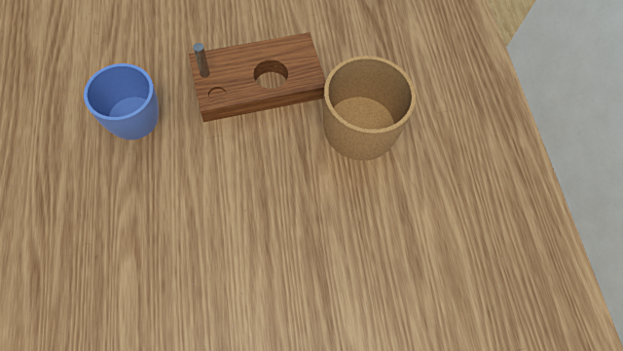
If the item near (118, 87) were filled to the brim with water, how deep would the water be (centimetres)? 4.8
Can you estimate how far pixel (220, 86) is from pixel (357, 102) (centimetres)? 15.4
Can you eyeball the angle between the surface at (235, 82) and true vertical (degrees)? 90
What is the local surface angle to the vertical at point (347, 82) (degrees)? 3
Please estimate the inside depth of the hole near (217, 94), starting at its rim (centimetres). 0.4
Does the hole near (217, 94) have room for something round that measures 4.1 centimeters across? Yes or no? no
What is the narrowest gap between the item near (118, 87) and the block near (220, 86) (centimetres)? 4.1
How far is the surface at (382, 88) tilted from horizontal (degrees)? 86
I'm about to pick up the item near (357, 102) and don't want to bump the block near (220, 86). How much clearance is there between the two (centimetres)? 1.0
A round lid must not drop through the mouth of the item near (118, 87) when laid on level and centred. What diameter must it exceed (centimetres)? 6.0
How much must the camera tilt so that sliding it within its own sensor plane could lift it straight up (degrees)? 65
